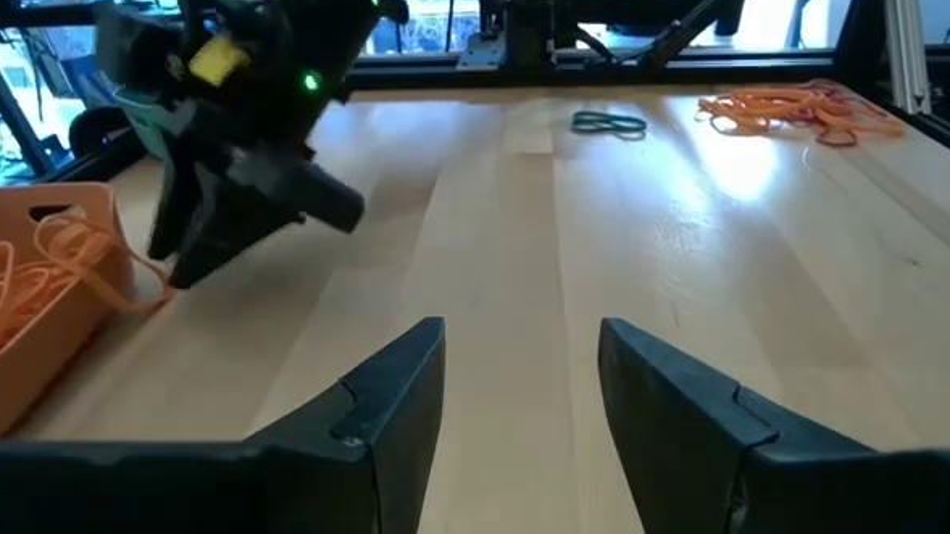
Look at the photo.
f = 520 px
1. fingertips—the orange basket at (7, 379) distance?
23.3 cm
